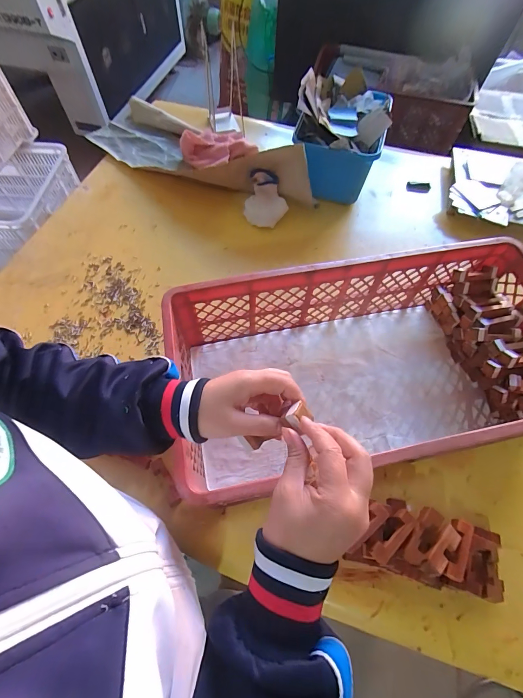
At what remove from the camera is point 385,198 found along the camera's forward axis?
0.880 meters

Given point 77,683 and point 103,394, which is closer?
point 77,683

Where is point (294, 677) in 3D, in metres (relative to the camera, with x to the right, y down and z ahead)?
(0.020, 0.197, 0.186)

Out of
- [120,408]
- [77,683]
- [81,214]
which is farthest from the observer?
[81,214]

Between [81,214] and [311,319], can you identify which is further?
[81,214]

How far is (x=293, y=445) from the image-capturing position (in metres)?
0.257

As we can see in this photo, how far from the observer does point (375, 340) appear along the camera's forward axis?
0.650 m

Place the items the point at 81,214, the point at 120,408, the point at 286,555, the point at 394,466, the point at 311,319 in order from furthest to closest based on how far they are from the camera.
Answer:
the point at 81,214 > the point at 311,319 > the point at 394,466 > the point at 120,408 > the point at 286,555

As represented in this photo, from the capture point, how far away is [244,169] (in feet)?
2.578

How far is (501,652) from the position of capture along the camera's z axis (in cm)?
43.8

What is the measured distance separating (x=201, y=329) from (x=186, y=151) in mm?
660

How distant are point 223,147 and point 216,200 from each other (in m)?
0.204

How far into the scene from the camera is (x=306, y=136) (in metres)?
0.765

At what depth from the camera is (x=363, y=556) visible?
43.1 cm

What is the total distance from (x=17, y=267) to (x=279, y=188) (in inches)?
25.52

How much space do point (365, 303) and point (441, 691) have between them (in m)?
1.161

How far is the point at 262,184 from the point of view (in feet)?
2.571

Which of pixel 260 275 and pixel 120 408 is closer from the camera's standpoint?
pixel 120 408

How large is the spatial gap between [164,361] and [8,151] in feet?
3.808

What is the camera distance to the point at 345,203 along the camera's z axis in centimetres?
84.2

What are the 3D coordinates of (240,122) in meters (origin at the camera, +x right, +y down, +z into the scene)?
(-0.072, -0.757, 1.033)

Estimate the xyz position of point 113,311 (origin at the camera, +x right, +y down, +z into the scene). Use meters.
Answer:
(-0.329, -0.084, 0.686)

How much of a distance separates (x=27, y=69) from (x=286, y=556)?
8.123ft
